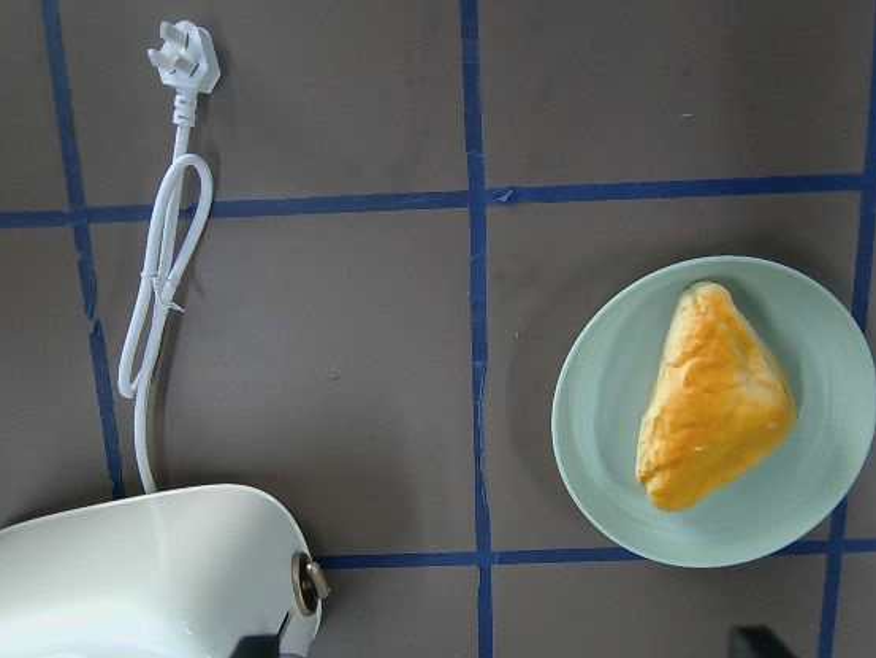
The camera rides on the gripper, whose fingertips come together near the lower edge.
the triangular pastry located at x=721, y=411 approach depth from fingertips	10.3 in.
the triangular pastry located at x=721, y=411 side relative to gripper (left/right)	Right.
